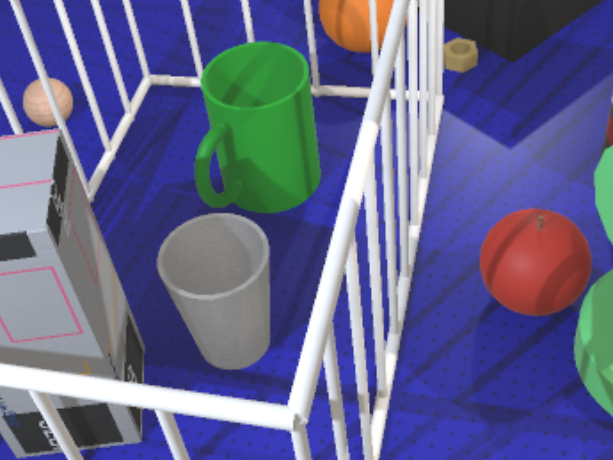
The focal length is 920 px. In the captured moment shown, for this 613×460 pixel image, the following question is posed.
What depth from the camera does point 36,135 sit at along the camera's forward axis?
0.453 m

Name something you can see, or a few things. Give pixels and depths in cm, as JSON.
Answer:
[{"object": "nut", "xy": [461, 55], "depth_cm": 74.4}, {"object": "cup", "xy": [214, 269], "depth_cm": 57.7}]

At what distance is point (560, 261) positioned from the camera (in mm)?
542

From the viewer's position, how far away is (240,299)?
20.37 inches

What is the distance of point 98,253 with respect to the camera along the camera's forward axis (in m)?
0.501
